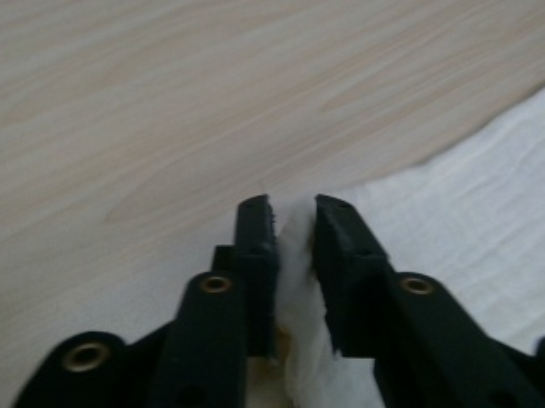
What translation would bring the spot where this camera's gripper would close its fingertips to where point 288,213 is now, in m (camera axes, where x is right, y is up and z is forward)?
(0.000, 0.004, 0.020)

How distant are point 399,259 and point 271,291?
0.070 m

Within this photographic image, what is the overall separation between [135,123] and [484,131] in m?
0.150

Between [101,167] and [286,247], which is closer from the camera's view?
[286,247]

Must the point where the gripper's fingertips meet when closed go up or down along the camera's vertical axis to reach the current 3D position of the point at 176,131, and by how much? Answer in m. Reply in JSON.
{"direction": "up", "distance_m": 0.038}

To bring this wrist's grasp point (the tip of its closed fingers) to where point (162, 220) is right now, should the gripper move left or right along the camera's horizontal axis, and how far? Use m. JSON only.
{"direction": "left", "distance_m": 0.047}

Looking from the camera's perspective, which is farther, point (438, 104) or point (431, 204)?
point (438, 104)

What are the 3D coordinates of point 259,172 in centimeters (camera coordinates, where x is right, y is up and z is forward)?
(-0.5, 1.3, 14.8)

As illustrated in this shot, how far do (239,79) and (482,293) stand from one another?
131 millimetres

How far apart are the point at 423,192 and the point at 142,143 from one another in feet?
0.378

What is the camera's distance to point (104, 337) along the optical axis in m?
0.060

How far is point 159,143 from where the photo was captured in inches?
6.00

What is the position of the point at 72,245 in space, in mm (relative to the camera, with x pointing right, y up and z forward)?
(-73, -15, 132)

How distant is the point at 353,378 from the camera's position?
94 millimetres

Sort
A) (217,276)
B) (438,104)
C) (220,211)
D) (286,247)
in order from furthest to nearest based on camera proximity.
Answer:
(438,104) → (220,211) → (286,247) → (217,276)

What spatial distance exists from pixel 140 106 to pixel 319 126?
7.9 cm

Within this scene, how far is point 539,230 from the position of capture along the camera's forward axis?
140 mm

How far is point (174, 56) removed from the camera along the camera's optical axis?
0.574ft

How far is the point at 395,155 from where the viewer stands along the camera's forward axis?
0.153m

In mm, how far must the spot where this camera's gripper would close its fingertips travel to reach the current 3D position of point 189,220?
44

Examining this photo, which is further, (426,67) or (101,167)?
(426,67)

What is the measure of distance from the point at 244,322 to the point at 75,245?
3.81 inches

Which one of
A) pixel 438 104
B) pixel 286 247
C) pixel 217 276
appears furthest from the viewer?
pixel 438 104

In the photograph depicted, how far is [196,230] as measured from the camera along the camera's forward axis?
0.136 metres

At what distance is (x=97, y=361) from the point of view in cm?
5.6

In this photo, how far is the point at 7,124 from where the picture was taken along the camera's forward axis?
0.155 metres

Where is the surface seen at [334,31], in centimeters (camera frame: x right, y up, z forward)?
(3.1, 8.7, 18.6)
